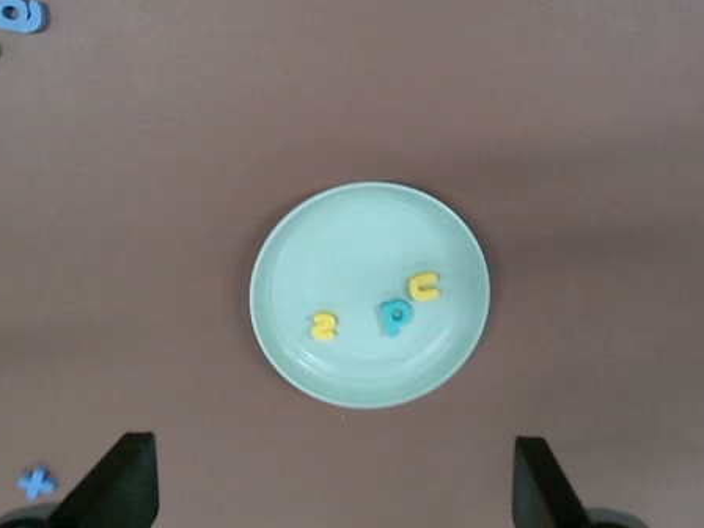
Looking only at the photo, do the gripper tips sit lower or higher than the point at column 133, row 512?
higher
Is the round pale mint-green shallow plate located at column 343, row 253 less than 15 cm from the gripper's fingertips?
no
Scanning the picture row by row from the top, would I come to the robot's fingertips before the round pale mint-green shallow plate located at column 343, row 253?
no
